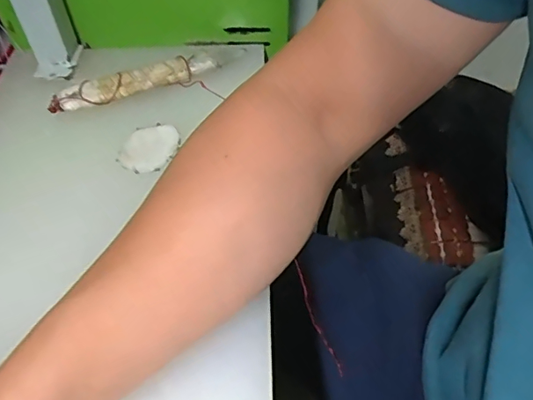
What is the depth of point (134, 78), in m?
0.413
